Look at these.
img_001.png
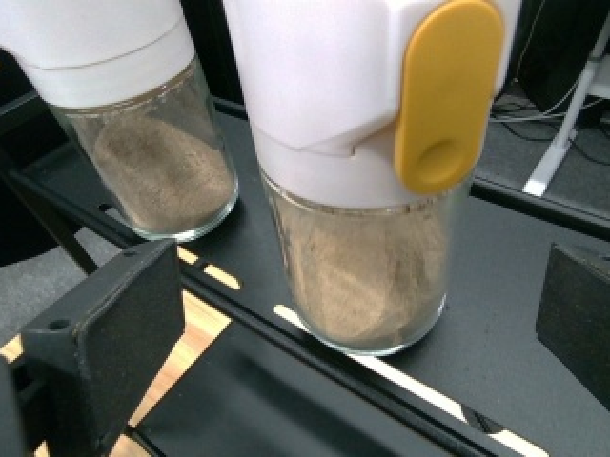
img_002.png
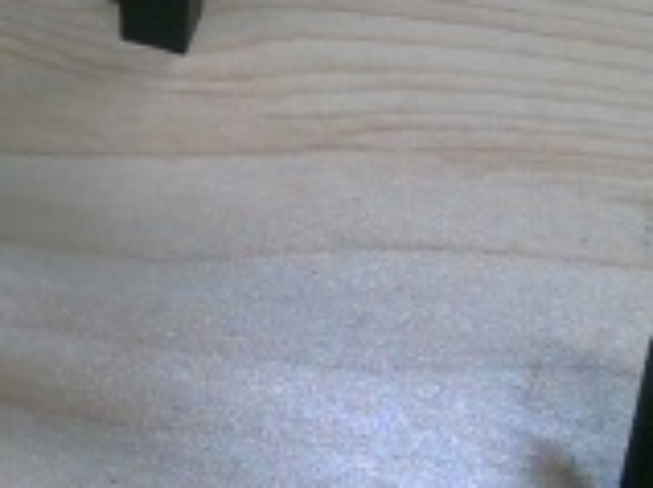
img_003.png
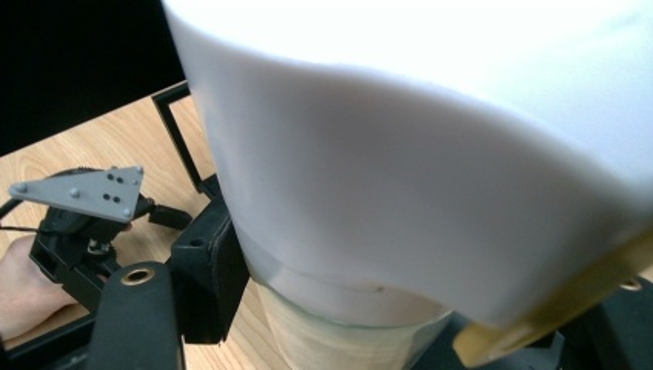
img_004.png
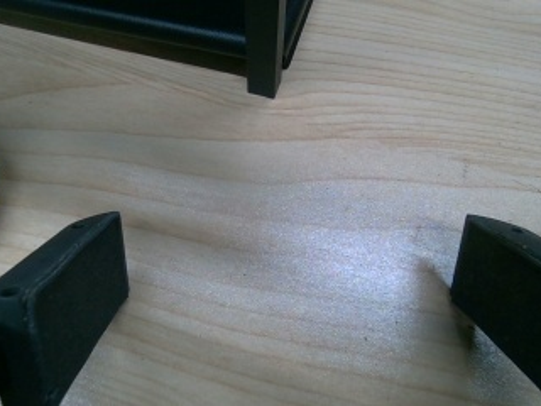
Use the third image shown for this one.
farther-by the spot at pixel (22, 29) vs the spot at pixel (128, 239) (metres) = 0.46
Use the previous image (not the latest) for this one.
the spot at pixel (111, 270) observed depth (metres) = 0.26
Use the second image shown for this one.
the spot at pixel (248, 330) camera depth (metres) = 0.15
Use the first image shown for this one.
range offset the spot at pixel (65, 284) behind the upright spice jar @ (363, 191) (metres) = 1.16
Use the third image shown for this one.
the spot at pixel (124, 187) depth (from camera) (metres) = 0.25
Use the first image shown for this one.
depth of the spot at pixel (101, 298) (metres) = 0.07
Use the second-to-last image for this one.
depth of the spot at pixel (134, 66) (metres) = 1.02
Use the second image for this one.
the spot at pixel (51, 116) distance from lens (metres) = 0.17
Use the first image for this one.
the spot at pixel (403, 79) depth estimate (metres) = 0.07
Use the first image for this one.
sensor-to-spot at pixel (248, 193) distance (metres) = 0.22
